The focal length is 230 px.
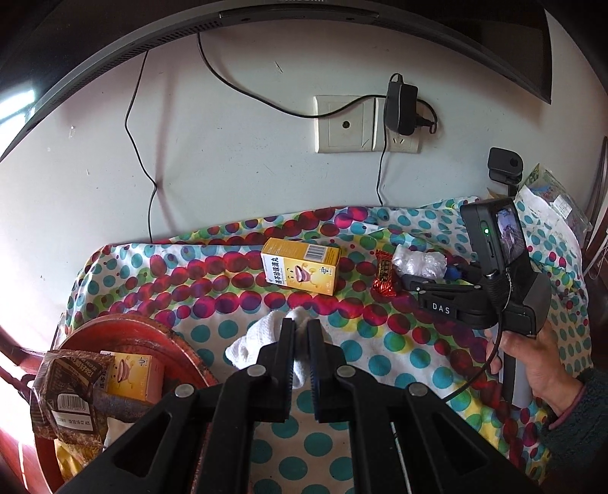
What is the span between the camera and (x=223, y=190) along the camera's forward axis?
0.325 meters

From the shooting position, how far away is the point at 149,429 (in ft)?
0.145

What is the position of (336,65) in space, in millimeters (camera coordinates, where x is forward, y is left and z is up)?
(219, -47, 254)

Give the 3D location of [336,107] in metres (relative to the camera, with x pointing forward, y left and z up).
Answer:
(0.258, -0.049, 0.205)

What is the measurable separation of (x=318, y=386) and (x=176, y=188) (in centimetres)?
33.8

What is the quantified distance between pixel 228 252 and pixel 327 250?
0.137 m

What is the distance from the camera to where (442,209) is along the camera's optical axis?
414 mm

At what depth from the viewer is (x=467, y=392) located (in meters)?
0.167

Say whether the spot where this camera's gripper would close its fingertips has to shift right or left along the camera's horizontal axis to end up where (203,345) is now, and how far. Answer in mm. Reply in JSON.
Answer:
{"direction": "left", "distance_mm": 108}

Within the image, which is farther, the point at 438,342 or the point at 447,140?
the point at 447,140

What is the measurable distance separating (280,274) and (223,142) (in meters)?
0.195

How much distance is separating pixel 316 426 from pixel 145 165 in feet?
1.278

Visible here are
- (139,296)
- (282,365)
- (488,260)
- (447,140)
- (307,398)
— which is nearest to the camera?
(282,365)

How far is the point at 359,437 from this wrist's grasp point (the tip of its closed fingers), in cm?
8.6

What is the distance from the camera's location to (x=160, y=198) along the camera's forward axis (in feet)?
1.014

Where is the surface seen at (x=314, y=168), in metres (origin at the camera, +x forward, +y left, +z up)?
(0.327, -0.021, 0.139)

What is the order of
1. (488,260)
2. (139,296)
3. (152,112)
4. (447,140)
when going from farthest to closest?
(447,140) → (139,296) → (152,112) → (488,260)

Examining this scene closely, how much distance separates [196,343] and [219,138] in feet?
0.861

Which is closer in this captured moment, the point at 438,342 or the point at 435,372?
the point at 435,372

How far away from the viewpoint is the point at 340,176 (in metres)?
0.342

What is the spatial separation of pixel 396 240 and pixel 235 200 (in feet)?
0.843

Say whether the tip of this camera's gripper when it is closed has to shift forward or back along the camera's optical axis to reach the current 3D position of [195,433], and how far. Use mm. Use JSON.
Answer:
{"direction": "back", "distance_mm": 79}

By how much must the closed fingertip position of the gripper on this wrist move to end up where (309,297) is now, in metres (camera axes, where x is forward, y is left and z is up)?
(0.149, -0.012, -0.009)

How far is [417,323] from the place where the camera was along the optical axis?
9.54 inches

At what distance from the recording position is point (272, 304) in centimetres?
27.3

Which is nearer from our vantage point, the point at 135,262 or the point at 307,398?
the point at 307,398

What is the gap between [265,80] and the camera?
0.225 metres
